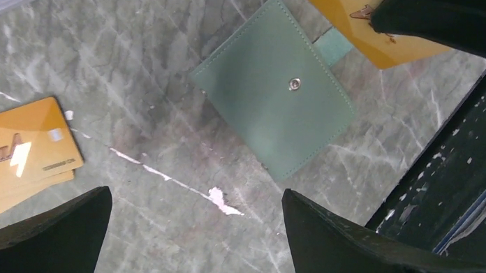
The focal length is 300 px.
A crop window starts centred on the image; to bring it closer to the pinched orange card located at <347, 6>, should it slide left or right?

right

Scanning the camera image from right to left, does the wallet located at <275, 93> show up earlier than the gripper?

yes

